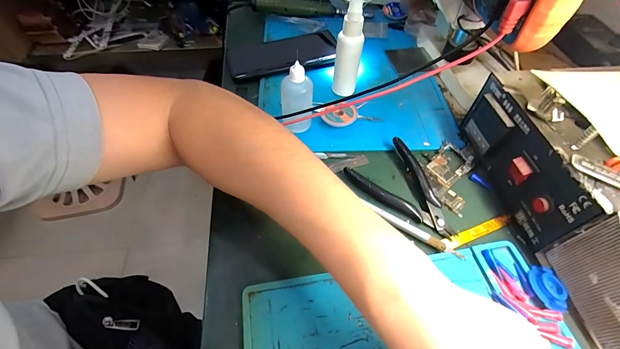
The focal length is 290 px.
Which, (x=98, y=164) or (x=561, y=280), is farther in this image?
(x=561, y=280)

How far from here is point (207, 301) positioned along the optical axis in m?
0.24

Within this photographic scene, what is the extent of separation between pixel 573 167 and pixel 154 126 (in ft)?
1.02

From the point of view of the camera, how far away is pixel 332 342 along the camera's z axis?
0.23m

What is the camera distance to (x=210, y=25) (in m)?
0.92

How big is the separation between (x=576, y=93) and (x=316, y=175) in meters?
0.25

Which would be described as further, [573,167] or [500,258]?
[500,258]

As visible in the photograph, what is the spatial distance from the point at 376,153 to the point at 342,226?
0.18 m

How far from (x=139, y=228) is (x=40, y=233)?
314 millimetres

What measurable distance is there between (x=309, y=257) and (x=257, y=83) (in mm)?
265

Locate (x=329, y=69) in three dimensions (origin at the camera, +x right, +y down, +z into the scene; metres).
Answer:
(0.029, -0.154, 0.435)

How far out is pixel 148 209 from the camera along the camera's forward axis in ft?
3.81

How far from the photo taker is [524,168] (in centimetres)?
26.1

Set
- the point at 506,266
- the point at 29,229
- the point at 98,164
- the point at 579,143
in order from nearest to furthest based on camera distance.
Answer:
the point at 98,164, the point at 579,143, the point at 506,266, the point at 29,229

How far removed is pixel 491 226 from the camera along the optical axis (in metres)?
0.29

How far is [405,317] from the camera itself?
0.516ft

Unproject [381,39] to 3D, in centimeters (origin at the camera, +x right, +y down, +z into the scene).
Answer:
(11.7, -22.0, 48.0)

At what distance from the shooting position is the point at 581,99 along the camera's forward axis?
262 mm

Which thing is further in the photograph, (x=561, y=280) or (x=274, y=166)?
(x=561, y=280)

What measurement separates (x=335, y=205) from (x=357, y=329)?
11.2cm

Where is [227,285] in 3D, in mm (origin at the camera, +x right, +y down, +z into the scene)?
(-69, 93, 245)

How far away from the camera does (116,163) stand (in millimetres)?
221

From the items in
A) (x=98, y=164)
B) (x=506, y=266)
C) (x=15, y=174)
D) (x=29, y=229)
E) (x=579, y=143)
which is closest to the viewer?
(x=15, y=174)
